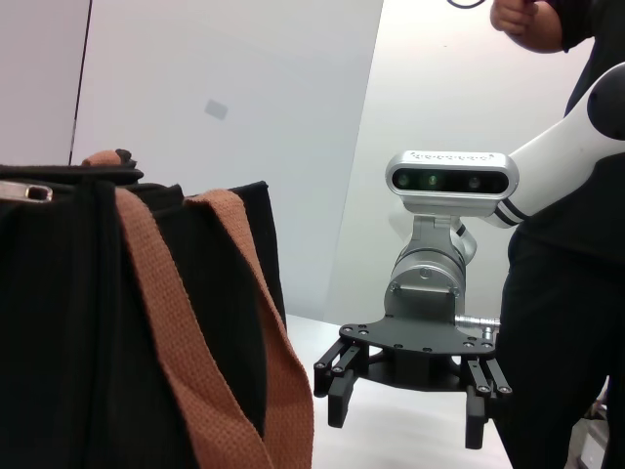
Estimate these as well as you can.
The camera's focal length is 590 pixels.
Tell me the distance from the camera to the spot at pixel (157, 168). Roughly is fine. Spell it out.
eighty-five centimetres
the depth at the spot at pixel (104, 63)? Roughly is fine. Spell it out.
eighty-three centimetres
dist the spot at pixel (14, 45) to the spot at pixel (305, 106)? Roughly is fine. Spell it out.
thirty-six centimetres
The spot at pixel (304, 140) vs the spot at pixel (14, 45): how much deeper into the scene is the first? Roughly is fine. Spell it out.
thirteen centimetres
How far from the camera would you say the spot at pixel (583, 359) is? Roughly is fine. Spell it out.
ninety-one centimetres
